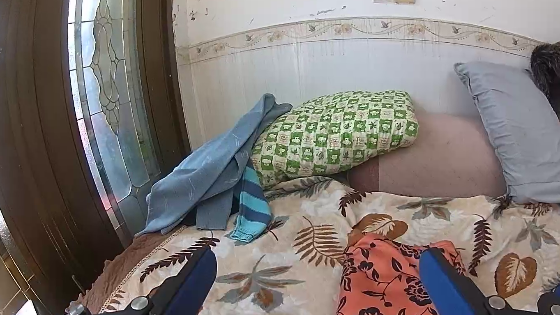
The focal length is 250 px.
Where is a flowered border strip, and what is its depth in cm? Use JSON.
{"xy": [358, 30], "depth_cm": 89.7}
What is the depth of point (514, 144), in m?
0.585
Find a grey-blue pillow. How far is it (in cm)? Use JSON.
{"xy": [518, 134], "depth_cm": 58.7}
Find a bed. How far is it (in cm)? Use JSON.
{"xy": [251, 290], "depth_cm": 43.8}
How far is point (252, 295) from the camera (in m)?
0.425
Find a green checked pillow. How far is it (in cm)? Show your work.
Pixel: (337, 134)
Edges: (250, 156), (414, 111)
Size in the image = sqrt((414 - 250)^2 + (156 - 111)^2) = 170 px
Actual size ≈ 51.4 cm
Depth = focal length * actual size / size in the image = 250 * 51.4 / 170 = 75.6 cm
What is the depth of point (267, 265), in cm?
50.8
